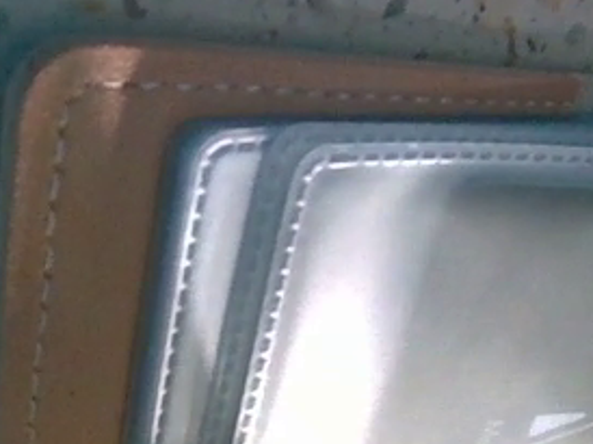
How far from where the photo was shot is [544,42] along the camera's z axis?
3.58 inches

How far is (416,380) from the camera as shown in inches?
3.38

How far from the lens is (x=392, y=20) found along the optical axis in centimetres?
7.9

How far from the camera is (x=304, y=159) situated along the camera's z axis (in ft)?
0.222

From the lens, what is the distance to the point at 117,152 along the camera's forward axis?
6.2cm

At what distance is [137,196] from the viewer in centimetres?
6.4

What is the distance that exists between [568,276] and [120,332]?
1.90 inches

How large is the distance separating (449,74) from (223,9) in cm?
2.2

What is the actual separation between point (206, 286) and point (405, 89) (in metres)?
0.025

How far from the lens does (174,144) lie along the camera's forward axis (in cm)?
6.4

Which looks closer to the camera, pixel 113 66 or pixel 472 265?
pixel 113 66

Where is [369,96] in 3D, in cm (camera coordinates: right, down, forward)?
(0.6, -1.1, 7.3)

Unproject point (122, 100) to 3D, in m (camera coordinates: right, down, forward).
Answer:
(-0.012, -0.009, 0.061)

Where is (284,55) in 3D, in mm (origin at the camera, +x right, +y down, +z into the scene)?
(-1, -13, 67)

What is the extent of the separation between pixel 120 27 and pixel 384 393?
1.72 inches

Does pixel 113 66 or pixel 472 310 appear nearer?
pixel 113 66

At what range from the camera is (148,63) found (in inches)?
2.39

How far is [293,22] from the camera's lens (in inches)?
2.88

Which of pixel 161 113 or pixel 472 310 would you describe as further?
pixel 472 310

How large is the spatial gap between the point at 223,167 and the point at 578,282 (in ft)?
0.149

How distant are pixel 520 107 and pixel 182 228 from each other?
0.125 feet
